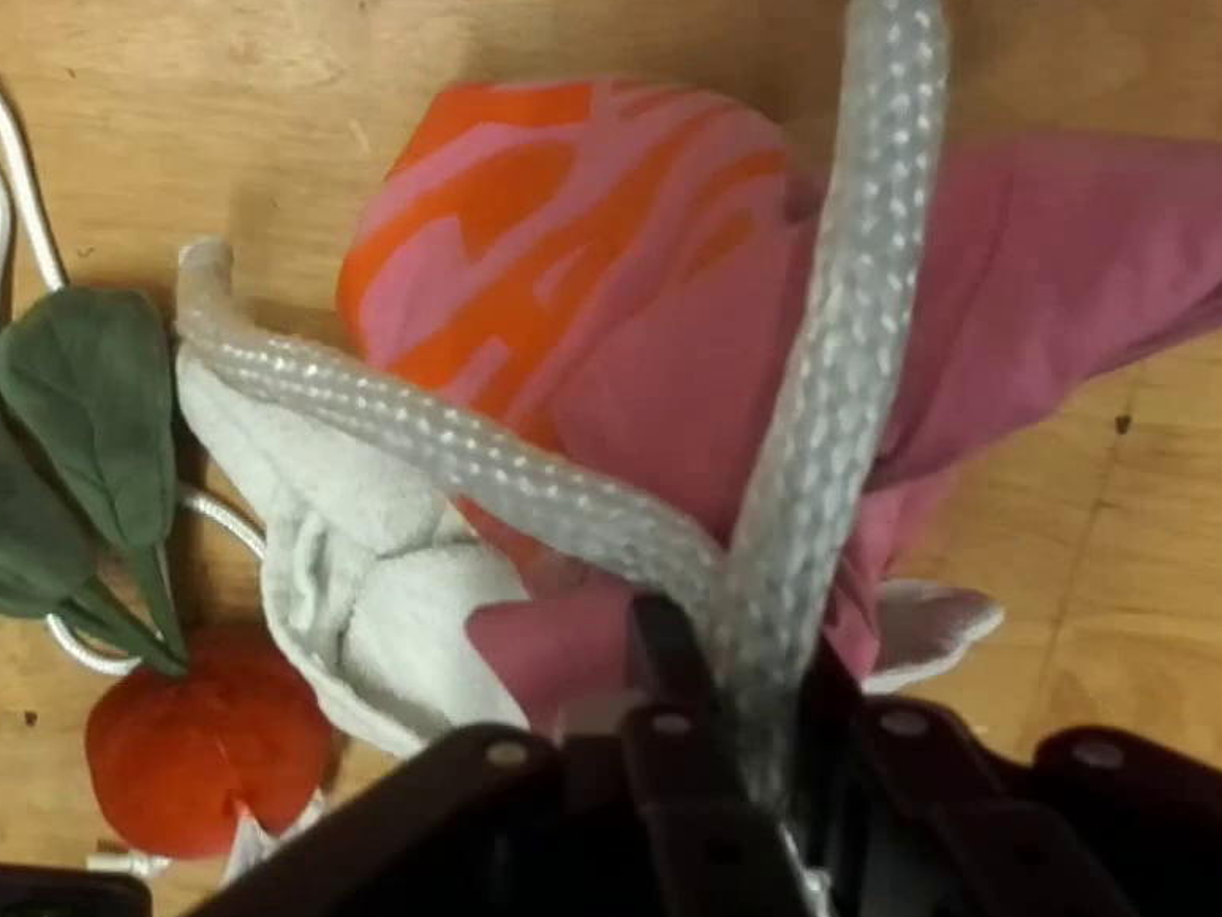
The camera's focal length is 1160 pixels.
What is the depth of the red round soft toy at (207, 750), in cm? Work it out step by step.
Real size ≈ 7.3 cm
Edges: (105, 815), (309, 686)
Apparent size = √((309 − 105)² + (815 − 686)²) = 241 px
Distance = focal length × real size ÷ apparent size = 1160 × 7.3 ÷ 241 = 35.1 cm
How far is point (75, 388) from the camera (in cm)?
35.1
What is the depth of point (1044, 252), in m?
0.156
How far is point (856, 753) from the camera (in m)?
0.128
